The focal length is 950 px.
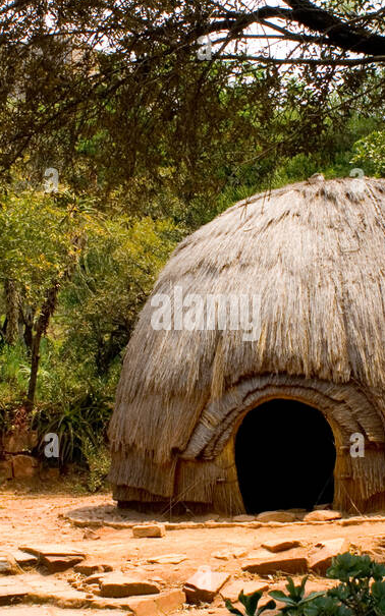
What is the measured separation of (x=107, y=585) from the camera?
23.1ft

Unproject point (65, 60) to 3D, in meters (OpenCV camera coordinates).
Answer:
(-0.78, -1.52, 5.98)

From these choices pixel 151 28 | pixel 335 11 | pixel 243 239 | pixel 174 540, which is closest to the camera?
pixel 151 28

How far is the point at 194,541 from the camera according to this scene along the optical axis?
901cm

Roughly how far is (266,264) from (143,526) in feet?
11.0

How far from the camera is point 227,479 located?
10544mm

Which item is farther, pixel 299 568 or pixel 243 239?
pixel 243 239

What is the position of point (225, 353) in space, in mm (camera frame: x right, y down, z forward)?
(368, 514, 10538)

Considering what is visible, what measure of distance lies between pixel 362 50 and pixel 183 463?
6114mm

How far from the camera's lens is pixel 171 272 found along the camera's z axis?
12143 millimetres

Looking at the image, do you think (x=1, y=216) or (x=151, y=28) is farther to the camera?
(x=1, y=216)

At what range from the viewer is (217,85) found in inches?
234

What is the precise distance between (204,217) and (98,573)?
1444cm

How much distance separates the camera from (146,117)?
633 cm

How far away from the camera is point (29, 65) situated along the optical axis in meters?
5.97

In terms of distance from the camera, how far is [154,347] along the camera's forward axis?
1147cm

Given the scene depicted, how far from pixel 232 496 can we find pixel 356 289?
2688 millimetres

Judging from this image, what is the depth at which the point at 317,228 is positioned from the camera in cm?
1128

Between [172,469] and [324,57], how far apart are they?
19.9ft

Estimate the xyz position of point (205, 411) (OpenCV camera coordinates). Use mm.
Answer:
(142, 1157, 10505)

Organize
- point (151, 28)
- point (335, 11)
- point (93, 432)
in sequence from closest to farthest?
point (151, 28)
point (335, 11)
point (93, 432)

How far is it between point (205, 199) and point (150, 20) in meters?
2.38
